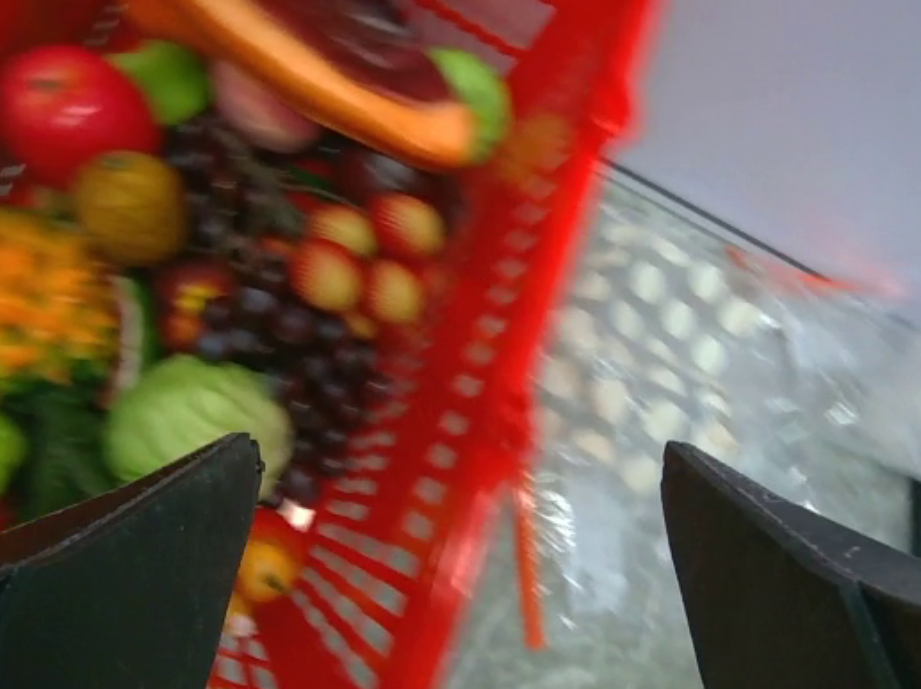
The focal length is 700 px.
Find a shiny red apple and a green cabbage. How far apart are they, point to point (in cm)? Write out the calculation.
Shiny red apple: at (68, 109), depth ≈ 35.8 cm
Green cabbage: at (187, 403), depth ≈ 36.2 cm
Gap in the image plane ≈ 16.4 cm
Depth gap = 36.2 − 35.8 = 0.4 cm
Distance = √(gap in the image plane² + depth gap²) = √(16.4² + 0.4²) = 16.4 cm
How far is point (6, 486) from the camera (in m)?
0.322
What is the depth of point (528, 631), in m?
0.500
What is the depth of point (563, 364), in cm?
50.7
